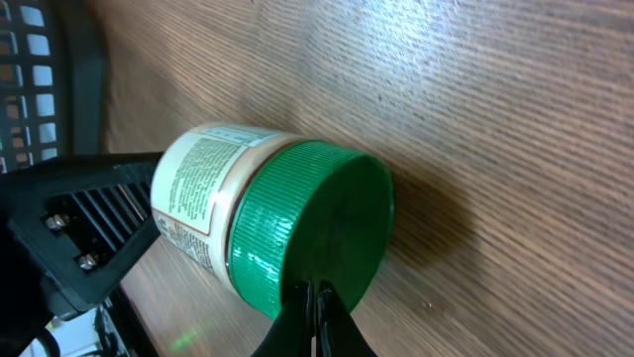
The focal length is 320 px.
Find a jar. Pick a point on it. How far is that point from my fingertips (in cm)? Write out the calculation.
Where the fingertips would meet: at (312, 296), depth: about 9.5 cm
Jar: at (273, 198), depth: about 9.3 cm
Ahead = object depth - fingertip depth = 9.3 - 9.5 = -0.2 cm
Right of the fingertips: about -1.1 cm
Down from the fingertips: about -2.9 cm
Distance = sqrt(ahead^2 + right^2 + down^2) = sqrt((-0.2)^2 + (-1.1)^2 + (-2.9)^2) = 3.1 cm
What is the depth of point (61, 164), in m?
0.145
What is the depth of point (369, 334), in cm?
15.5
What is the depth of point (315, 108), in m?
0.152
